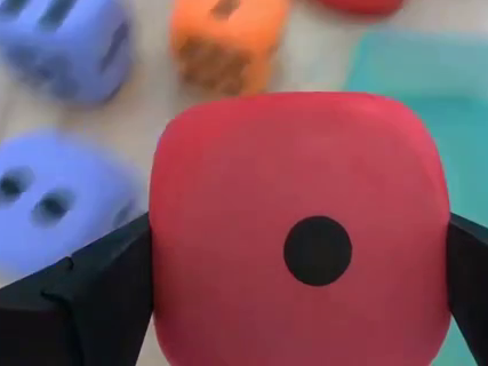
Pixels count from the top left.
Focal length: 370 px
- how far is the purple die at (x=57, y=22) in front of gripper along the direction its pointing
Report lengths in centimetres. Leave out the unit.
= 17.3
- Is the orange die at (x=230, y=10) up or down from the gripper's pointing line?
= up
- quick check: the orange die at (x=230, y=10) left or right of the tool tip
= left
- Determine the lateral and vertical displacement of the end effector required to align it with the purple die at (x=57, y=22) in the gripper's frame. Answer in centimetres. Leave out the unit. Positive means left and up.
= (15.0, 5.7)
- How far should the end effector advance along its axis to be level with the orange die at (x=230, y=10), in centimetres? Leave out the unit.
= 20.2
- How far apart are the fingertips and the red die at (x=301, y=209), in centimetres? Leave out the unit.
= 2.3
